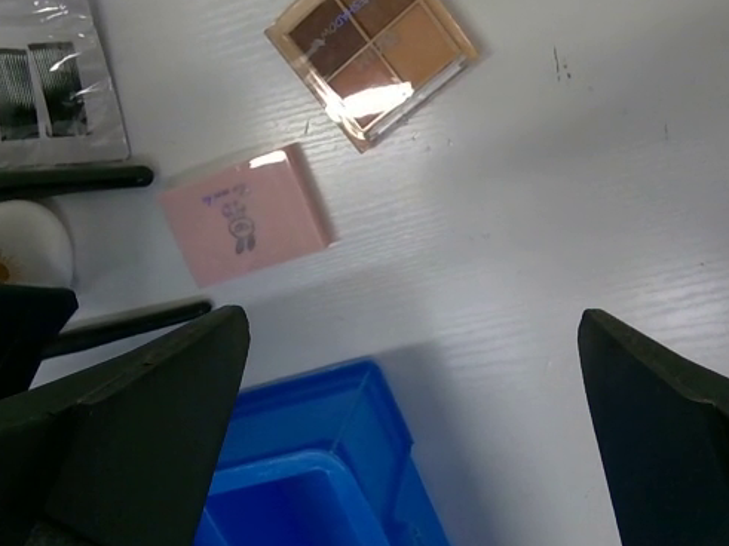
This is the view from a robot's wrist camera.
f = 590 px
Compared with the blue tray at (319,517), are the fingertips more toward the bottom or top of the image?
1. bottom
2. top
2. top
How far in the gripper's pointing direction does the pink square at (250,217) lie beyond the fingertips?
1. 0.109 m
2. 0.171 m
1. 0.109 m
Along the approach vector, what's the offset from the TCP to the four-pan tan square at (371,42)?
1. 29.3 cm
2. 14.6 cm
2. 14.6 cm
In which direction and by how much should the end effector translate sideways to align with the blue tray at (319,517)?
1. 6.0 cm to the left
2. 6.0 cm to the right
1. 6.0 cm to the left
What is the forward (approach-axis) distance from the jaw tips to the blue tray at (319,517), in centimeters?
1.5 cm
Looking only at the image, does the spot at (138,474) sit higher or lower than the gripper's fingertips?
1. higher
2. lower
2. lower
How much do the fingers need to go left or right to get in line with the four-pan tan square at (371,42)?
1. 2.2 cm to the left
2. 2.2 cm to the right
1. 2.2 cm to the left
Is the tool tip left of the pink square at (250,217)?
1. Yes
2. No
2. No
